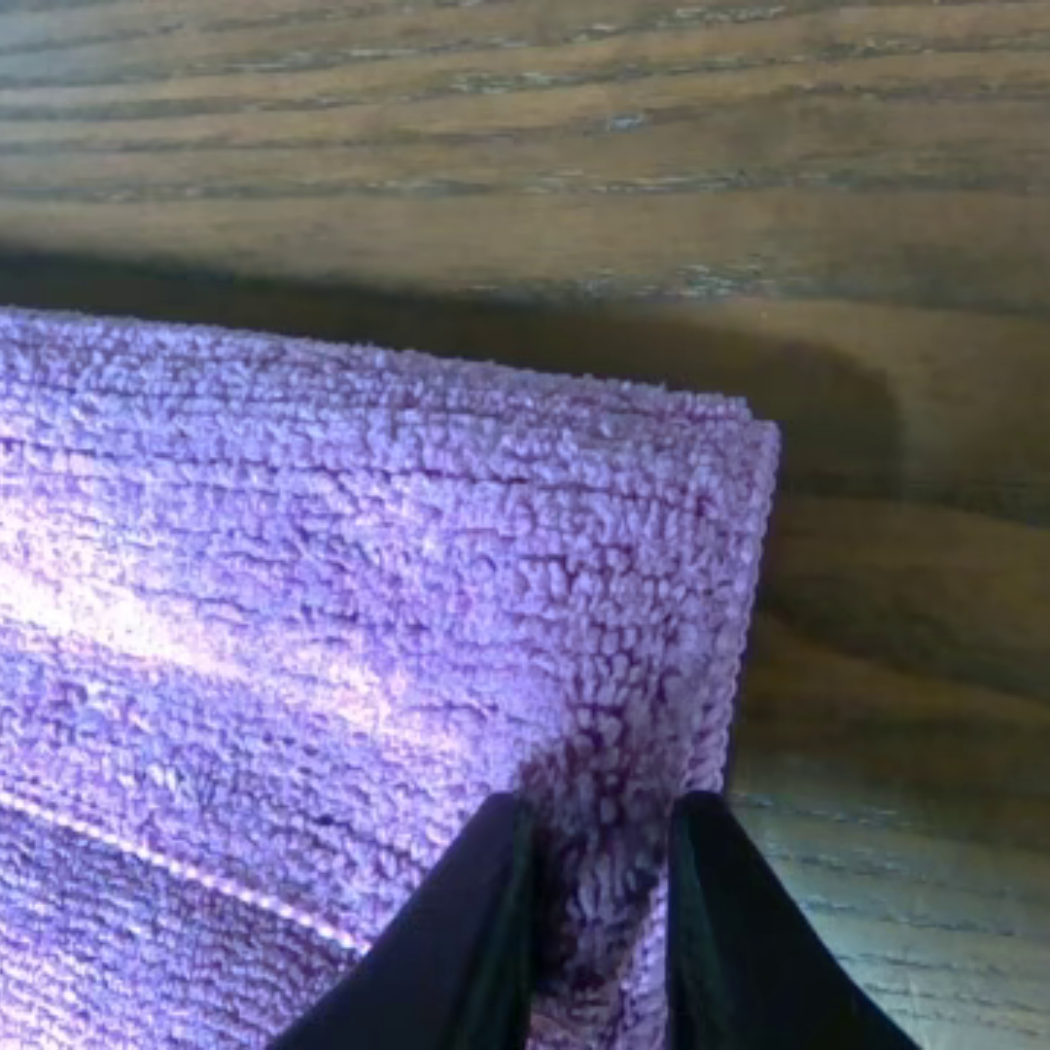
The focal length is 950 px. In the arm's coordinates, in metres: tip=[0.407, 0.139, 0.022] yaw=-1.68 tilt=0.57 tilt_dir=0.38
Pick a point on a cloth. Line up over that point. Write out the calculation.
Cloth: pixel (173, 584)
Going straight down, the gripper lands at: (595, 868)
Offset right in the picture ≈ -0.052 m
Offset up in the picture ≈ 0.027 m
Picture right, in the arm's axes = (cos(yaw), sin(yaw)) = (cos(-1.68), sin(-1.68)) = (-0.109, -0.994)
Picture up, in the arm's axes = (-sin(yaw), cos(yaw)) = (0.994, -0.109)
Move = offset right · picture right + offset up · picture up = -0.052 · (-0.109, -0.994) + 0.027 · (0.994, -0.109) = (0.033, 0.049) m
New position = tip + move = (0.407, 0.139) + (0.033, 0.049) = (0.440, 0.188) m
Length of the move = √(0.033² + 0.049²) = 0.059 m
Already lined up (within 0.02 m)? 0.059 ≥ 0.02, so no
